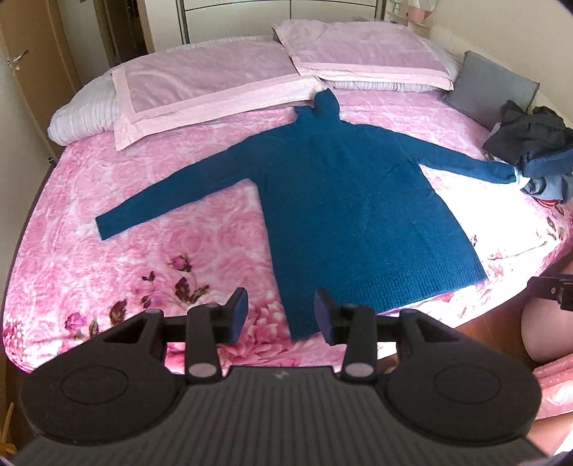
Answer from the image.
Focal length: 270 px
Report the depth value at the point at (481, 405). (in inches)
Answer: Maybe 1.5 in.
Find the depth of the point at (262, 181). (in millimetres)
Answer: Its depth is about 646 mm.
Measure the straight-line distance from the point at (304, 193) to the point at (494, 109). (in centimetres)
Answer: Roughly 99.9 cm in a straight line.
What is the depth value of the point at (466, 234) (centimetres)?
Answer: Estimated at 53.8 cm.
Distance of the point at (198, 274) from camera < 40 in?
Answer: yes
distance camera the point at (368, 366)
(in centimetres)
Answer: 6.2 cm or so.
